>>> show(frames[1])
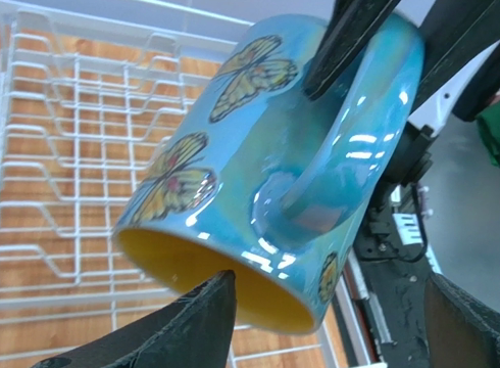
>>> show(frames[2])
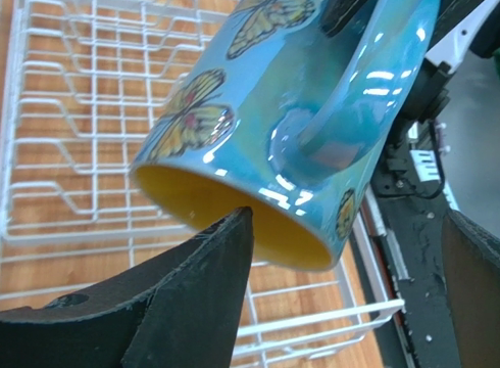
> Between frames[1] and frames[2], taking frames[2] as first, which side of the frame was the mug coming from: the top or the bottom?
the top
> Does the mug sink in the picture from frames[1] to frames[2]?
no
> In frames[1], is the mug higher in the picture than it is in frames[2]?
no
